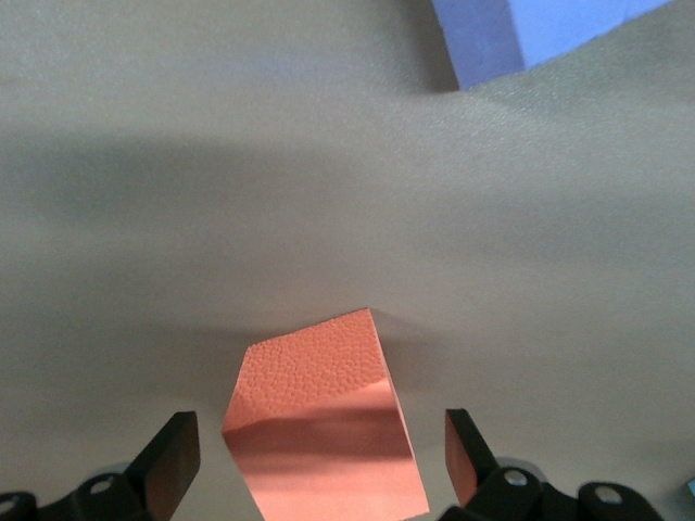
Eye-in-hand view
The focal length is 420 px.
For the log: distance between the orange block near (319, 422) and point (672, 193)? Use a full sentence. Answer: The distance separating the orange block near (319, 422) and point (672, 193) is roughly 18.2 centimetres.
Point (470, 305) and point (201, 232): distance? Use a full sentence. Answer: The real-world distance between point (470, 305) and point (201, 232) is approximately 12.5 centimetres.
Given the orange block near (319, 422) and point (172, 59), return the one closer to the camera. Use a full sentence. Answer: Of the orange block near (319, 422) and point (172, 59), the lower depth value goes to the orange block near (319, 422).
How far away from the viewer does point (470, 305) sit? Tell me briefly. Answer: The distance from the camera to point (470, 305) is 19.6 centimetres.
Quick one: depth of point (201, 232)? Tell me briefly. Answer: Looking through the camera, point (201, 232) is about 17.9 centimetres away.
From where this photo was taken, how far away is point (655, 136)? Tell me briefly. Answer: Point (655, 136) appears at a camera distance of 17.8 centimetres.
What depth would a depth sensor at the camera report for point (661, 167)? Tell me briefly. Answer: Point (661, 167) appears at a camera distance of 18.2 centimetres.
